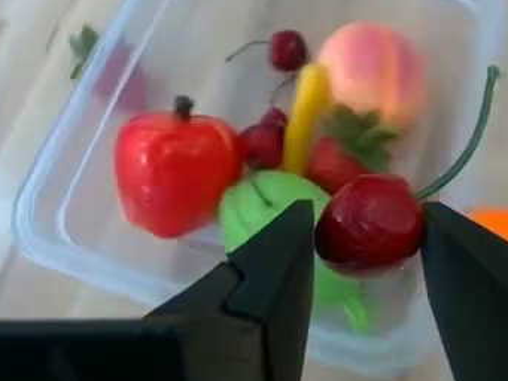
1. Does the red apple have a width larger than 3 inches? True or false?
False.
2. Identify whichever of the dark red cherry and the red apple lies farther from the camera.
Of the dark red cherry and the red apple, the one sitting further away is the red apple.
